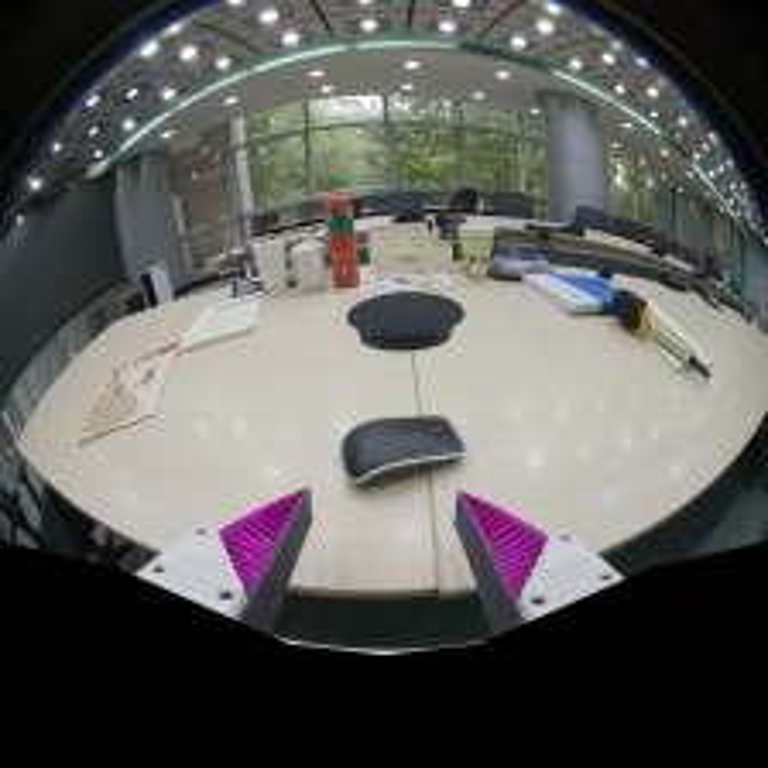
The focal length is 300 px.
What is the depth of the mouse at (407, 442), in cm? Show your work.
Actual size: about 10.2 cm
Opposite edges: (343, 460), (452, 431)
Size in the image = sqrt((452 - 343)^2 + (460 - 431)^2) = 113 px
Depth = focal length * actual size / size in the image = 300 * 10.2 / 113 = 27.1 cm
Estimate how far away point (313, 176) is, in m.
4.300
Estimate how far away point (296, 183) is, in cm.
432.0
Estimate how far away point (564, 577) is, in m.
0.068
